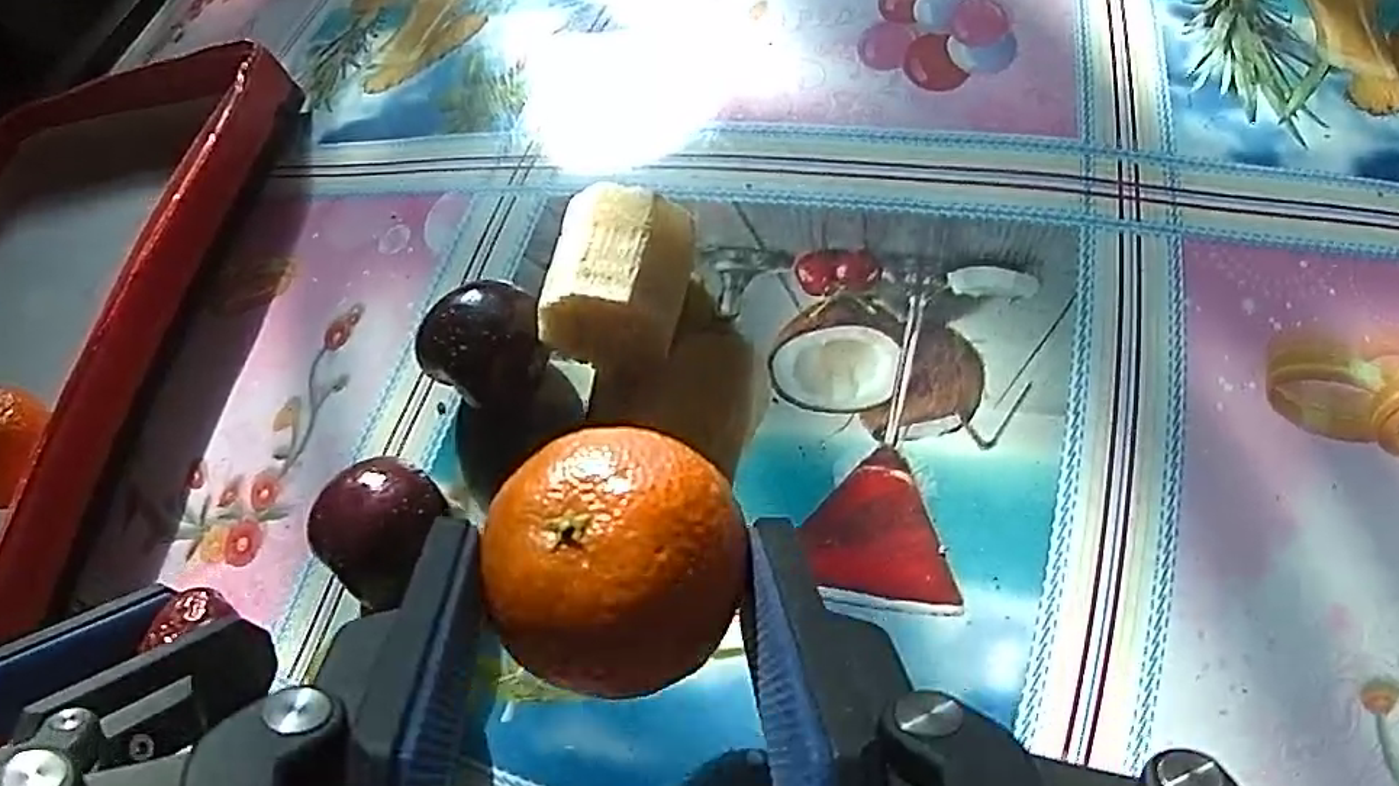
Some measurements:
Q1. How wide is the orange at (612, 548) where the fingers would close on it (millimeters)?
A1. 35 mm.

